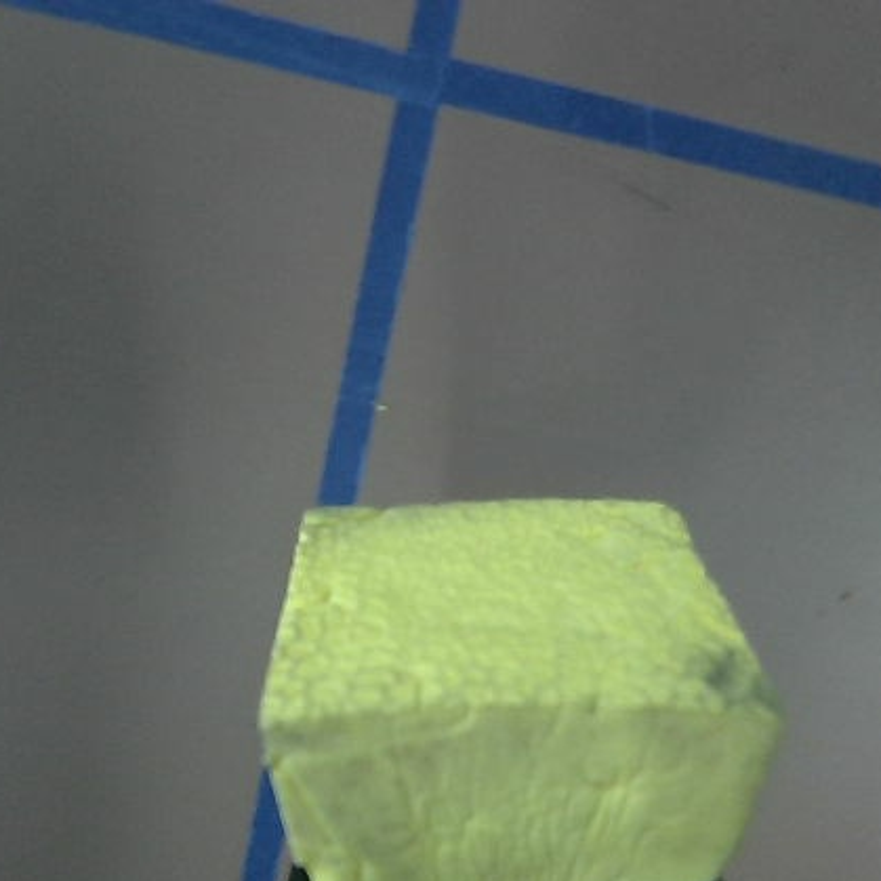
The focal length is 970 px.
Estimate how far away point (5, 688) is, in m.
0.251
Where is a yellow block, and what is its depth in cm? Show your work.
Pixel: (518, 715)
Edge pixels: (263, 754), (772, 754)
Apparent span = 772 − 263 = 509 px
Physical span ≈ 6.2 cm
Distance from the camera = focal length × physical span ÷ apparent span = 970 × 6.2 ÷ 509 = 11.8 cm
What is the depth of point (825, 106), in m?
0.235
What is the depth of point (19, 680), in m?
0.251
